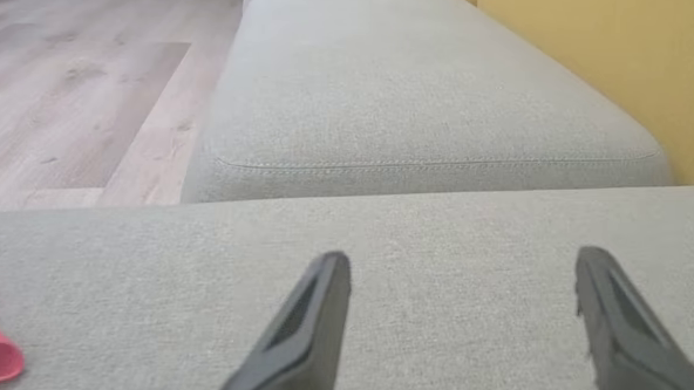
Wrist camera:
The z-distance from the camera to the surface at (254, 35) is 99.1 cm.
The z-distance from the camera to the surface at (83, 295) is 33.3 cm.
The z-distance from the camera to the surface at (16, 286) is 34.8 cm.
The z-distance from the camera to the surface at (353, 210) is 42.9 cm.
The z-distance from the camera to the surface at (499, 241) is 36.4 cm.
